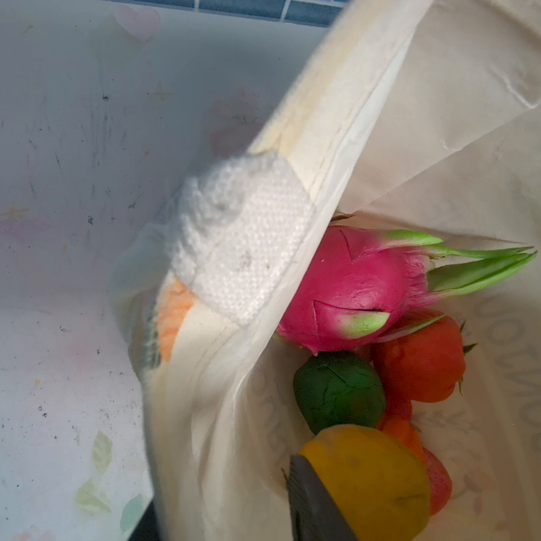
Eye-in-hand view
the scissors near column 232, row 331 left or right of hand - not in the image
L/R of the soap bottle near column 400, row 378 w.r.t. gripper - not visible
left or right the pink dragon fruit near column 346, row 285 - right
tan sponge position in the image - not in the image
